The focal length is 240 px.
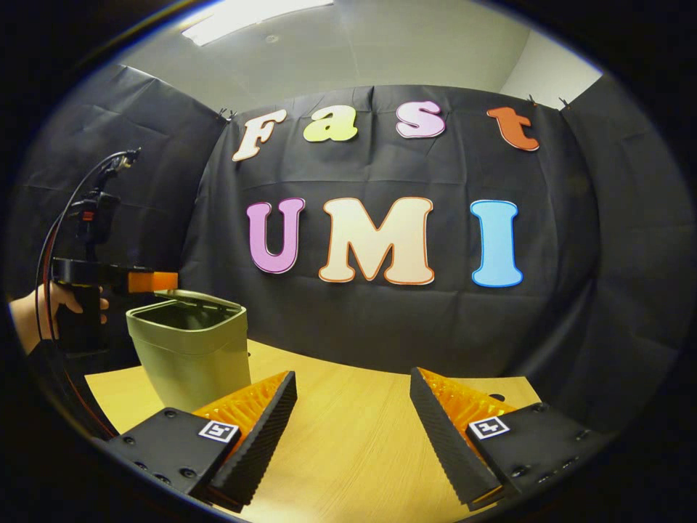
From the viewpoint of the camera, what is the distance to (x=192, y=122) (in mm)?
778

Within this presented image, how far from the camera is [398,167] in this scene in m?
0.751

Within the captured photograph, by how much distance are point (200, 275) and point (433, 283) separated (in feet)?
3.475

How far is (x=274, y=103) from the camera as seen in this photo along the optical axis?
958 millimetres

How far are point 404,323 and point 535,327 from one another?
0.463 m

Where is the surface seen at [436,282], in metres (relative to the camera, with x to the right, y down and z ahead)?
(0.272, 0.071, 0.675)

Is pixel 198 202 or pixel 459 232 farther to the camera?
pixel 198 202

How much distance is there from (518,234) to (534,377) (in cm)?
59.3

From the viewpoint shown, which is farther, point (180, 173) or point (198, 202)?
point (198, 202)

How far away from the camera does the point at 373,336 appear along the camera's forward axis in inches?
28.77

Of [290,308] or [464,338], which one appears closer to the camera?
[464,338]

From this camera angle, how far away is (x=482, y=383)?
1.833 ft

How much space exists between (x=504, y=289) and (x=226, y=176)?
1.292 meters

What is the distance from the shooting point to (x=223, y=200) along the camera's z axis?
3.158 ft

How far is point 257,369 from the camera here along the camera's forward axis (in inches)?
25.09

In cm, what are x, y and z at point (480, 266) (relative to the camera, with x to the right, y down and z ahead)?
(40.5, 1.7, 63.2)

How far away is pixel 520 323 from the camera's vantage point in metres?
0.571

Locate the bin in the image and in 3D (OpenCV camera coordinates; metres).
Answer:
(191,348), at (-0.223, 0.136, 0.250)
